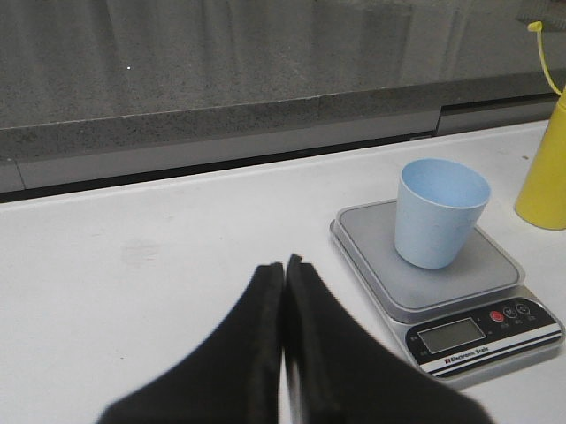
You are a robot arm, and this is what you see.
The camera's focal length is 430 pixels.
Question: What is the 3D position of the cup relative to the camera, given as x, y, z in cm with axes x right, y down, z forward?
Answer: (15.4, 0.4, 42.0)

